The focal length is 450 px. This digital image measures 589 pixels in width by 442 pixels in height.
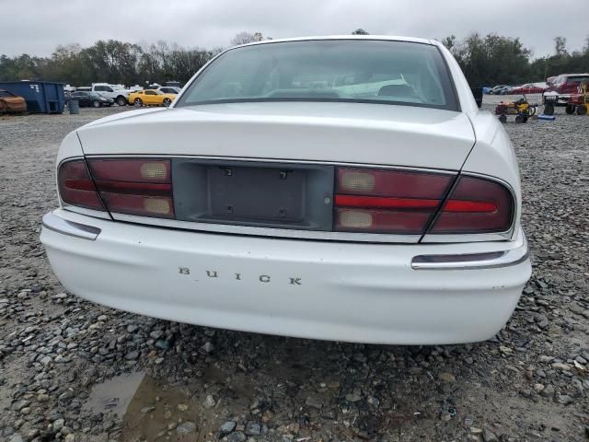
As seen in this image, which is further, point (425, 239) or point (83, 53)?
point (83, 53)

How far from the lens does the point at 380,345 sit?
2.18 metres

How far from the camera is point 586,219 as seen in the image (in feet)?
13.7

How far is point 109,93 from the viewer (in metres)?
35.8

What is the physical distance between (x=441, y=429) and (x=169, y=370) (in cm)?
116

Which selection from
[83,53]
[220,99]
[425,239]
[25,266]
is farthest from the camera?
[83,53]

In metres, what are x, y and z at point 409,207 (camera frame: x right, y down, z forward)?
(0.38, -0.04, 1.46)

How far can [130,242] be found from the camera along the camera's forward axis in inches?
63.9

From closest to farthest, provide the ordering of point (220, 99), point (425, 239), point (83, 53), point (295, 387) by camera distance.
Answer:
point (425, 239) < point (295, 387) < point (220, 99) < point (83, 53)

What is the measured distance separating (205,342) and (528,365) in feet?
4.95

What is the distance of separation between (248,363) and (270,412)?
0.33 metres

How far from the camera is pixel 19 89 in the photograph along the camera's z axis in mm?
22938

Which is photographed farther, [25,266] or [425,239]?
[25,266]

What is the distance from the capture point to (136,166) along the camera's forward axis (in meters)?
1.62

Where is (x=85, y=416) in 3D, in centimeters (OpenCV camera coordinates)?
(-81, 75, 172)

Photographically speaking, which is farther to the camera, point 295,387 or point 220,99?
point 220,99

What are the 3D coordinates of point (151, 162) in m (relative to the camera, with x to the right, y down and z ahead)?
(-0.51, -0.21, 1.60)

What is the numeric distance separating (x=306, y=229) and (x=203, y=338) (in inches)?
40.3

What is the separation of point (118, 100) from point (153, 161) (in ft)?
127

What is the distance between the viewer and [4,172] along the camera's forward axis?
7059mm

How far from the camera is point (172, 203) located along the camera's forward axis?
63.6 inches

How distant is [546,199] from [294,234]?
4.44 meters

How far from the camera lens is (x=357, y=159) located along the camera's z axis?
1.42 meters
